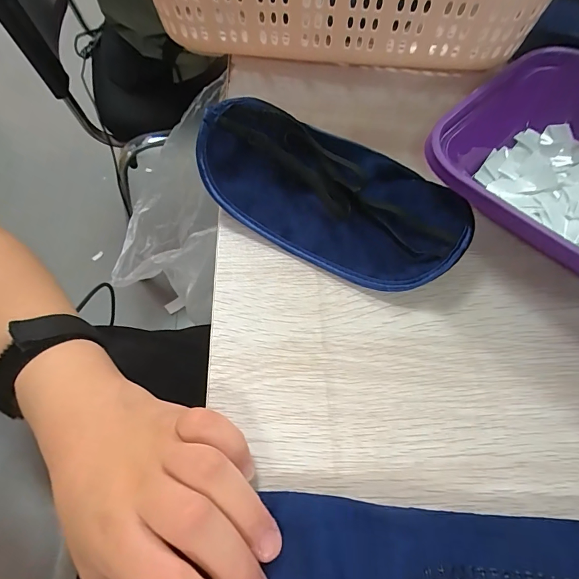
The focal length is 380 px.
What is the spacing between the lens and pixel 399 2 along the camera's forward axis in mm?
278

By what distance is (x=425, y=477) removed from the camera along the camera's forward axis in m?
0.172

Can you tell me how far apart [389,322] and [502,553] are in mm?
109

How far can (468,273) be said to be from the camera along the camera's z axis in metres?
0.228

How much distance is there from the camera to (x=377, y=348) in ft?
0.665

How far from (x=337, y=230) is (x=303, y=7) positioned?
198 millimetres

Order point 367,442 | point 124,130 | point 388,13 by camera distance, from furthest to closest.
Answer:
point 124,130 > point 388,13 > point 367,442

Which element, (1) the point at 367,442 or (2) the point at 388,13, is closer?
(1) the point at 367,442

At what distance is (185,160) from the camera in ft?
1.825

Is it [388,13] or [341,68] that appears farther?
[341,68]

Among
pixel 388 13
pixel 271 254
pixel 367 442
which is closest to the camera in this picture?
pixel 367 442

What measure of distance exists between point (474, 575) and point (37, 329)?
248 millimetres

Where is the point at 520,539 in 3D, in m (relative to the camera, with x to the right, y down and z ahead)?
(0.093, 0.101, 0.155)

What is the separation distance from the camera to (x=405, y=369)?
197 millimetres

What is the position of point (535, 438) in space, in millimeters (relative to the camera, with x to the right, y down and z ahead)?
(117, 71, 182)

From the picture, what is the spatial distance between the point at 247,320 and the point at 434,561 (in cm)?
13.3

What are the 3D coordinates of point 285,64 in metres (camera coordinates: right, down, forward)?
(-0.003, -0.197, 0.335)

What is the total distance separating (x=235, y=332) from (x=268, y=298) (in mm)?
27

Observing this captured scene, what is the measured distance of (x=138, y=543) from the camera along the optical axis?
138 mm

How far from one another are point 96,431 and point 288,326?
106mm

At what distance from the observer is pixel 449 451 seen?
0.178 meters

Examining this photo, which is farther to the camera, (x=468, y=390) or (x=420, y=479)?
(x=468, y=390)

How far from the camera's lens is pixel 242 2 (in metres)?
0.289
